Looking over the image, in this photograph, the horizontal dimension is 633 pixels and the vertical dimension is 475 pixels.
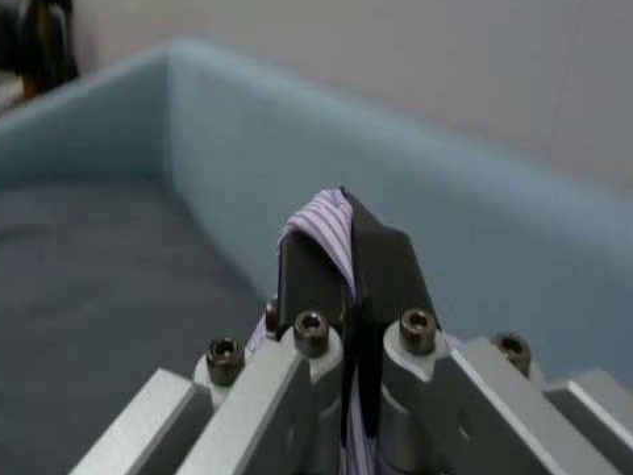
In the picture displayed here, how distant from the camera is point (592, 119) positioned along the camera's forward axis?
0.526 meters

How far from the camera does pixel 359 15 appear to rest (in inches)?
30.72

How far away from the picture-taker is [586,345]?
19.04 inches

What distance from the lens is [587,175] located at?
53.6cm

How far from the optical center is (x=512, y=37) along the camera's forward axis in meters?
0.587

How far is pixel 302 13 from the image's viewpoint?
2.964ft

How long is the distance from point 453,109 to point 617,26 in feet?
0.711

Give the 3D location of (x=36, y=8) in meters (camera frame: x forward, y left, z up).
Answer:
(2.216, 1.529, 0.937)

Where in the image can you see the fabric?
[325, 233]

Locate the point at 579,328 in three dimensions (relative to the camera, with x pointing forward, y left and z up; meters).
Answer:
(0.487, -0.292, -0.076)

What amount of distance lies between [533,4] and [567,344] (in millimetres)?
325

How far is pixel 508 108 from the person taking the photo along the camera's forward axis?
0.598 meters

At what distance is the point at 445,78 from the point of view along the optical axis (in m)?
0.669

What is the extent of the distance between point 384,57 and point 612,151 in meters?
0.366
